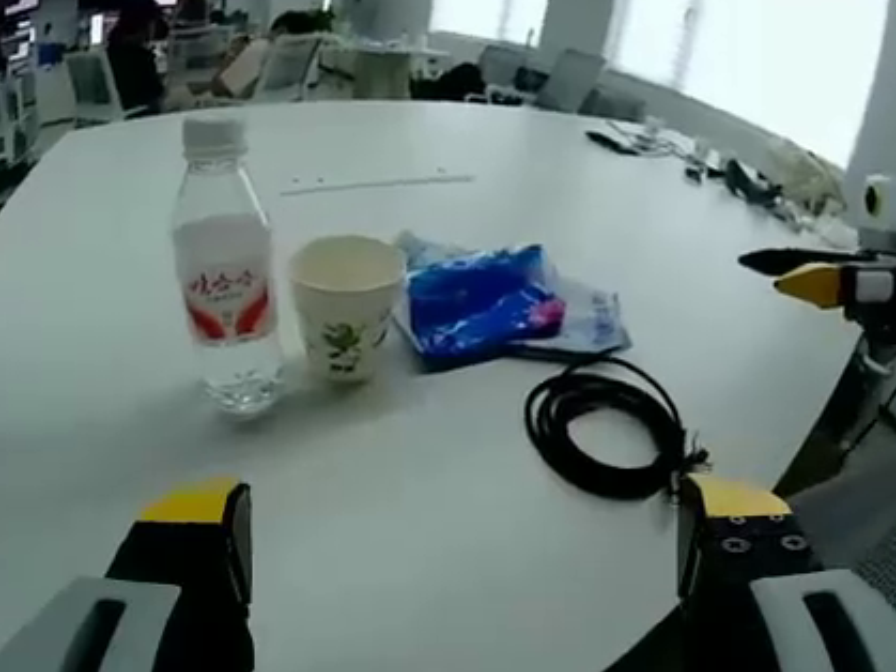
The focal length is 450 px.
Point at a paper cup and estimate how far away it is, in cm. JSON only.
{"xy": [336, 275], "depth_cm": 29.1}
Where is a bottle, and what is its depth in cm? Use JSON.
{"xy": [223, 238], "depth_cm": 19.5}
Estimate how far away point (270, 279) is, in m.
0.226
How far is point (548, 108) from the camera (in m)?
2.207
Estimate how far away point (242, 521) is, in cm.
9.3
